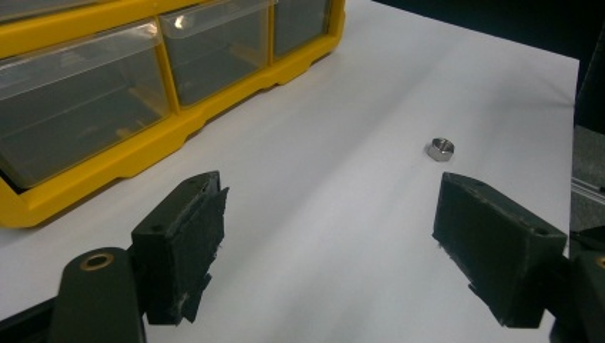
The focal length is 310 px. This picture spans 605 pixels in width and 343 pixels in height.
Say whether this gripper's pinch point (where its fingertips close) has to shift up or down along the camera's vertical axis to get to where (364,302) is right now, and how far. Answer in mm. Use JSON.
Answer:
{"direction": "down", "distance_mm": 76}

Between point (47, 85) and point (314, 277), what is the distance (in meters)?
0.20

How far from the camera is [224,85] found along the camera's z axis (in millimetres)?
299

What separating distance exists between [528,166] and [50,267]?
15.84 inches

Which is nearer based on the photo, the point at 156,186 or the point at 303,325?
the point at 303,325

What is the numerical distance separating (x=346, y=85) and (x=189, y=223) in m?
0.33

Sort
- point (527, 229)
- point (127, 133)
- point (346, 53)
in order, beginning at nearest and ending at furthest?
point (527, 229) → point (127, 133) → point (346, 53)

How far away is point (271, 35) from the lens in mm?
315

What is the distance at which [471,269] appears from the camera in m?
0.08

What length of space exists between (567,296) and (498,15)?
4.231 feet

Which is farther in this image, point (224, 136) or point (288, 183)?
point (224, 136)

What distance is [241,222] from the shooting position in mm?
231

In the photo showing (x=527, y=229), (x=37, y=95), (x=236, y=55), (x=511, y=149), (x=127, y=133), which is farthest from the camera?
(x=511, y=149)

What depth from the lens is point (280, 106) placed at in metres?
0.33

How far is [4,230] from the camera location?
21.1 cm

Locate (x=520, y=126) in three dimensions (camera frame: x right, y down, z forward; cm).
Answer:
(24.6, -5.1, 34.7)

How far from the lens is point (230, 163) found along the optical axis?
0.889 feet

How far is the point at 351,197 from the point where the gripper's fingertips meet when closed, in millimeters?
147

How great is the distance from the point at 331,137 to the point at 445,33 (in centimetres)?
35.7

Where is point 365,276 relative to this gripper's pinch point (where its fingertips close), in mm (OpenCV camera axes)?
(33, 63, 96)

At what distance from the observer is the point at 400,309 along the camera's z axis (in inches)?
7.71

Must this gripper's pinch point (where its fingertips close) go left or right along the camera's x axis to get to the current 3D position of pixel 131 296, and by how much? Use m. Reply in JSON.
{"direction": "left", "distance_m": 0.039}

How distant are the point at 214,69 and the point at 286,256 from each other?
17.7 cm

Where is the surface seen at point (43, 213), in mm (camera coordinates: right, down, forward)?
(-173, 28, 205)

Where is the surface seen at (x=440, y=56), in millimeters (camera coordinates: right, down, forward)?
(201, -169, 451)

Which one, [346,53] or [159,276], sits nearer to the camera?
[159,276]

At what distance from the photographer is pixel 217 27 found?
255 millimetres
